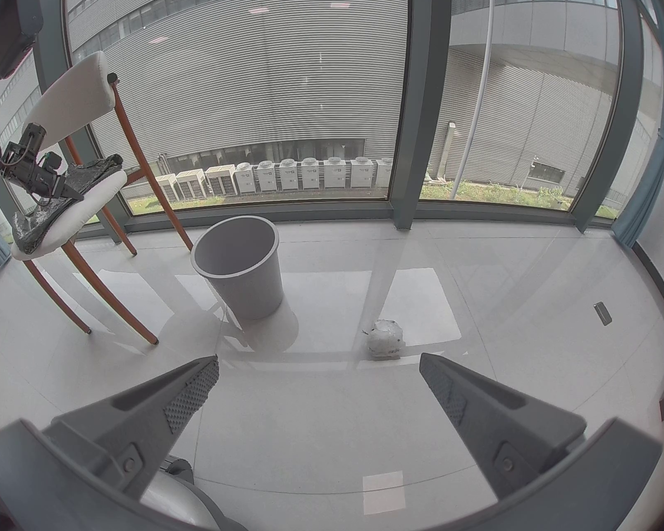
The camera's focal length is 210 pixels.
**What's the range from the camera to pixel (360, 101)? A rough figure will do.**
47 cm

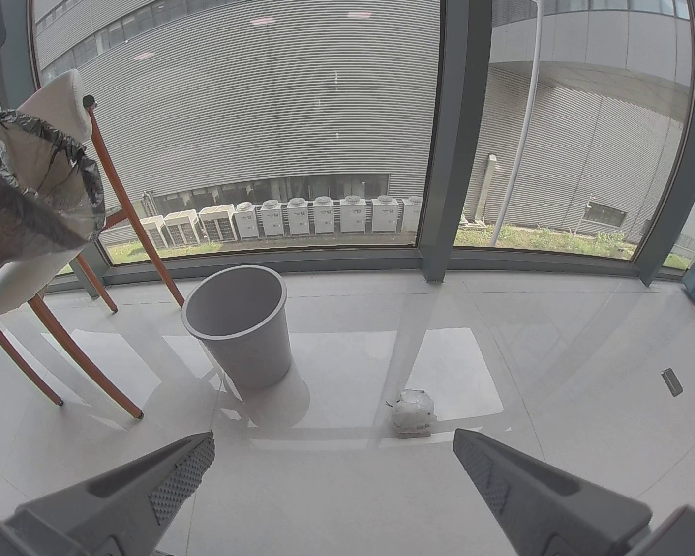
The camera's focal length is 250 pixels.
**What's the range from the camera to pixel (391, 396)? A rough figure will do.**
40 cm

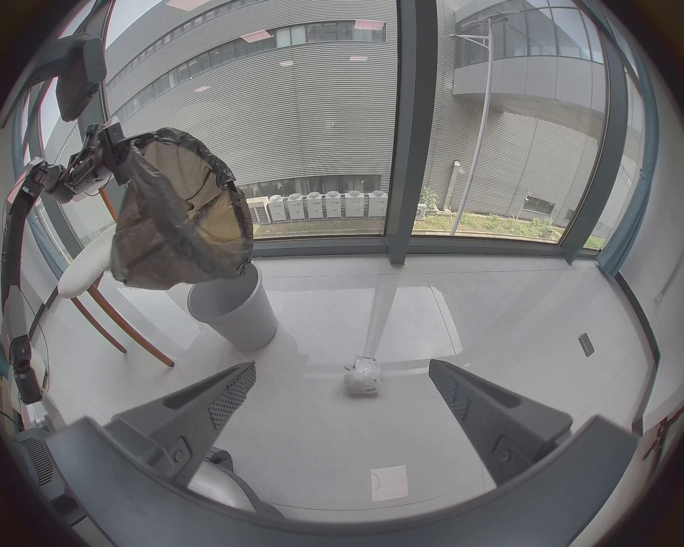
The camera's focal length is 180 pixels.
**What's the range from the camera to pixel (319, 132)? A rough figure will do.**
44 cm

